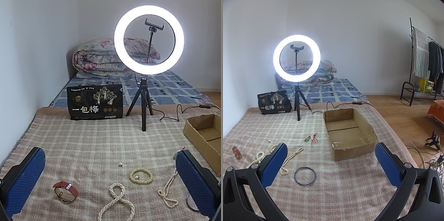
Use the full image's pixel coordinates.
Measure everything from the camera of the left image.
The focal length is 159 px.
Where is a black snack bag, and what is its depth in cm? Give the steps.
Pixel: (95, 102)
Edges: (67, 103), (123, 101)
Span in the image = sqrt((123 - 67)**2 + (103 - 101)**2) = 56 px
Physical span ~ 23.5 cm
Distance from the camera = focal length * physical span / span in the image = 159 * 23.5 / 56 = 66.7 cm
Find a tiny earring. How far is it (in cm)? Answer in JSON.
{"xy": [120, 164], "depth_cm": 43.4}
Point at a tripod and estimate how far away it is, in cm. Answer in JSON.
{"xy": [144, 103], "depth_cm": 60.7}
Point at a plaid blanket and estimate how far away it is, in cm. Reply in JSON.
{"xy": [82, 137], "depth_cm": 56.0}
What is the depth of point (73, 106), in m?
0.656
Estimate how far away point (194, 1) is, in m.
1.382
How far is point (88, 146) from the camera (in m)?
0.515
